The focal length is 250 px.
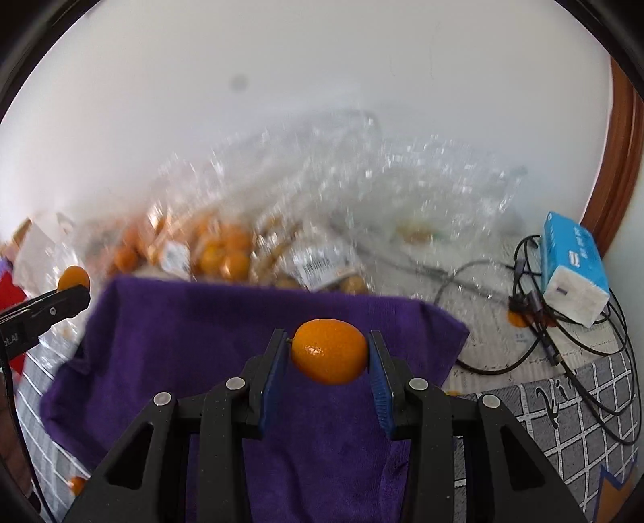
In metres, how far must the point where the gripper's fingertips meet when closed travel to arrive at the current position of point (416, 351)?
0.067

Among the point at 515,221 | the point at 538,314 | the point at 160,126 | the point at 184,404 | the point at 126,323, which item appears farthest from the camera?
the point at 515,221

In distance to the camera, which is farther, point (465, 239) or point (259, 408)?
point (465, 239)

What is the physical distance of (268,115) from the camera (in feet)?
0.781

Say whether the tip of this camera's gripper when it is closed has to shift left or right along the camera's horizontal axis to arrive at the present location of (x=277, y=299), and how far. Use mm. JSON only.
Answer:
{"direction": "left", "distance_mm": 40}

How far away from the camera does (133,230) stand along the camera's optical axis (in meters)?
0.284

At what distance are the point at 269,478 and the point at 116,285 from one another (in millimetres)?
264

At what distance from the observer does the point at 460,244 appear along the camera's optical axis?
0.767 ft

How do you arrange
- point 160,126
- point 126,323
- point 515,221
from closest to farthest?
point 126,323, point 160,126, point 515,221

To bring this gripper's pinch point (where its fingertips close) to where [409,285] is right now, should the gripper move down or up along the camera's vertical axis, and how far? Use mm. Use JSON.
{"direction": "up", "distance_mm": 25}

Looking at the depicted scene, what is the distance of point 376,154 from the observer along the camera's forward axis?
0.208 m

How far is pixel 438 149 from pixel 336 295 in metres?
0.155

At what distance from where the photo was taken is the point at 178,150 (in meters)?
0.268

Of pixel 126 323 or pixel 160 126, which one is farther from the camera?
pixel 160 126

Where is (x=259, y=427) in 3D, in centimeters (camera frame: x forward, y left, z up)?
(6.2, 2.0, -4.6)

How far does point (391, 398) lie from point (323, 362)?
1.42 inches

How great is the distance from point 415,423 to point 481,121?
0.312 m

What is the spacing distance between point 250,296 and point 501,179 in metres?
0.230

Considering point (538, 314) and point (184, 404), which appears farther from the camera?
point (538, 314)

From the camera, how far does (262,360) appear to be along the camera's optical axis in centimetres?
9.0

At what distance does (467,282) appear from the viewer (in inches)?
8.69

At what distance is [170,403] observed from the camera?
0.060 m

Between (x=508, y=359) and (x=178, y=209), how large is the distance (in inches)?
15.48

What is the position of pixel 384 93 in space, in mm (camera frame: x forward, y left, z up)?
(211, -62, 194)

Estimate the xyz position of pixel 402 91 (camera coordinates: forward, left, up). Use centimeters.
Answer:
(20.6, -8.2, 19.7)

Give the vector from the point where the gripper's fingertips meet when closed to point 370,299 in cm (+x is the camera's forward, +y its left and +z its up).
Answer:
(5.4, -3.1, 1.7)

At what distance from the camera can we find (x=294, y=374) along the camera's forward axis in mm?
178
